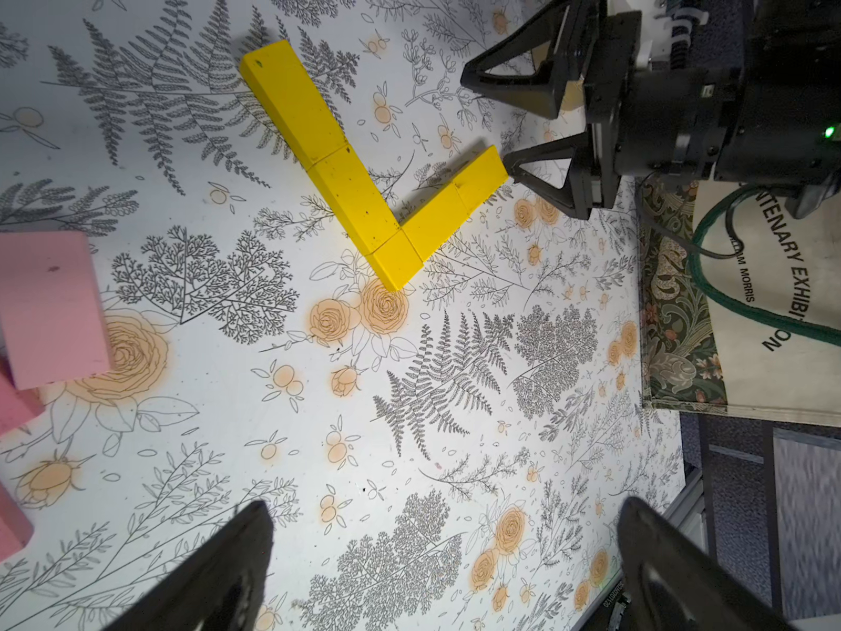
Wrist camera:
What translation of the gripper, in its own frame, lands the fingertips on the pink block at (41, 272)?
Left by 16.5 centimetres / up by 3.6 centimetres / forward by 7.5 centimetres.
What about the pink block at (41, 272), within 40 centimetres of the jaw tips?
Yes.
